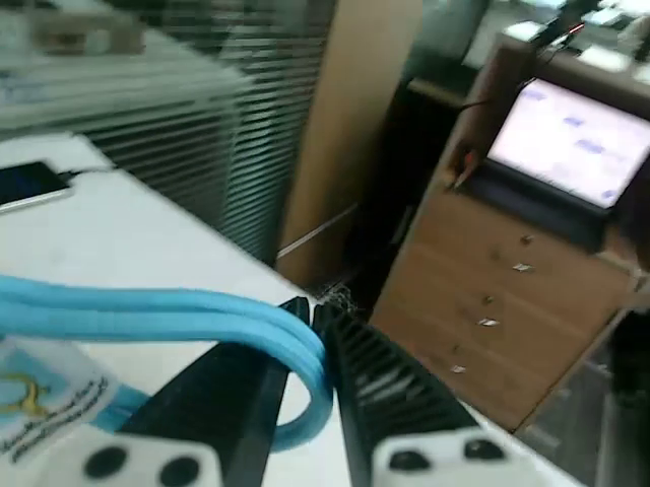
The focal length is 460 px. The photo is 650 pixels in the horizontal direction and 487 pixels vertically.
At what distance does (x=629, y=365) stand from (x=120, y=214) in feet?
6.756

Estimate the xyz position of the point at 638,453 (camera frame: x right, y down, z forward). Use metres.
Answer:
(1.092, 0.741, 1.568)

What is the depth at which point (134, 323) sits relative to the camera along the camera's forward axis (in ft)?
0.333

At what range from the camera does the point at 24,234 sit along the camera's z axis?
1.558ft

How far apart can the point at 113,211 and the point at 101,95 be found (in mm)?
263

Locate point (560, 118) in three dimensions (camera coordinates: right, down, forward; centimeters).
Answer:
(60.0, -30.1, 115.8)

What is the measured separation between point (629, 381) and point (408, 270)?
1161mm

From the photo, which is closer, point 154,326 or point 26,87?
point 154,326

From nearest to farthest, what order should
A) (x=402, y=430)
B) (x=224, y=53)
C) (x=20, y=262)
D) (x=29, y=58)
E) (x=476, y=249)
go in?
(x=402, y=430) → (x=20, y=262) → (x=29, y=58) → (x=224, y=53) → (x=476, y=249)

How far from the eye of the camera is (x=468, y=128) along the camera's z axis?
4.034ft

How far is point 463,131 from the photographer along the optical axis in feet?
4.015

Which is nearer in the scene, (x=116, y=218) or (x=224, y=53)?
(x=116, y=218)

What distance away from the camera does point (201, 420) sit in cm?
8.9

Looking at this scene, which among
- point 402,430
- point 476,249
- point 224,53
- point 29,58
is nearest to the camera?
point 402,430

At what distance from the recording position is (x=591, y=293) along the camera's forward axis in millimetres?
1148

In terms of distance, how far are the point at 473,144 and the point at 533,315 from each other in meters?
0.494

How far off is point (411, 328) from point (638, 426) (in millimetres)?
979

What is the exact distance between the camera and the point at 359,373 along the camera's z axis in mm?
104

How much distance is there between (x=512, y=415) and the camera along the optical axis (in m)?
1.415

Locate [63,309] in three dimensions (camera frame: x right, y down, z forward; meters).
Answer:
(-0.055, 0.015, 0.098)

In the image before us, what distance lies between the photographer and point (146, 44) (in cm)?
73.9

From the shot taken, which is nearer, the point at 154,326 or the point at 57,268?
the point at 154,326
